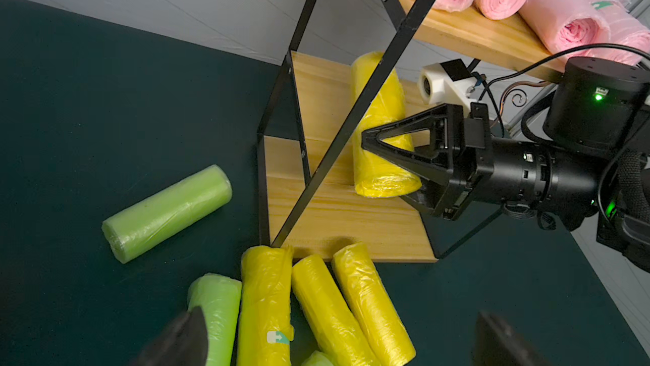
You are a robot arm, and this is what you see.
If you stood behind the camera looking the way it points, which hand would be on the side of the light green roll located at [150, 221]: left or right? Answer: left
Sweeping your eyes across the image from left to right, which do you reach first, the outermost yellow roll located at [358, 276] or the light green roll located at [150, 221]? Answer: the light green roll
